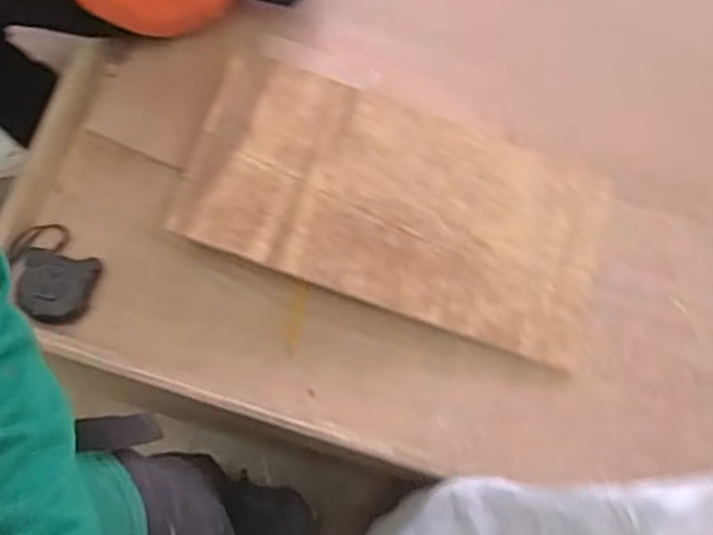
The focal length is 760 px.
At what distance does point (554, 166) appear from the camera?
960 millimetres

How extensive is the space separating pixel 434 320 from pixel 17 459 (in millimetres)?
627

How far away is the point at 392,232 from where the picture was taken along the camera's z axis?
88.7 centimetres

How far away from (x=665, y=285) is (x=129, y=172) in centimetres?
67.5

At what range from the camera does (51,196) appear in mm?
926

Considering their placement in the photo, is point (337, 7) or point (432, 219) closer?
point (432, 219)

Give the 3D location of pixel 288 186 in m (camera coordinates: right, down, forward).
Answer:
(-0.081, -0.095, 0.874)

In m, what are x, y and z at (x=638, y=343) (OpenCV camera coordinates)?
(0.325, 0.087, 0.907)

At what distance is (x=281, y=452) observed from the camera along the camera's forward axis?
4.175 feet

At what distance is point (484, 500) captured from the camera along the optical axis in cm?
63.4

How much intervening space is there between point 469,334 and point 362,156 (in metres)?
0.243

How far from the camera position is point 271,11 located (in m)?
0.962

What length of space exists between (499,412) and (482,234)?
0.205 meters

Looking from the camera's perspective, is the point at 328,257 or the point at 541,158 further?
the point at 541,158

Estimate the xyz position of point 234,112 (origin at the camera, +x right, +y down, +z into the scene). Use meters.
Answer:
(-0.145, -0.184, 0.882)

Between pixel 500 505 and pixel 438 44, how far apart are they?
0.621m

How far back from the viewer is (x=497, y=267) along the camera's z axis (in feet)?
2.951

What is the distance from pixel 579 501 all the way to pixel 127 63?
0.772 metres

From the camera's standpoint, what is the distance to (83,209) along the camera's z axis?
939 mm

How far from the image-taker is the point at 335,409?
86.8cm

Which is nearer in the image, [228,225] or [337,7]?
[228,225]
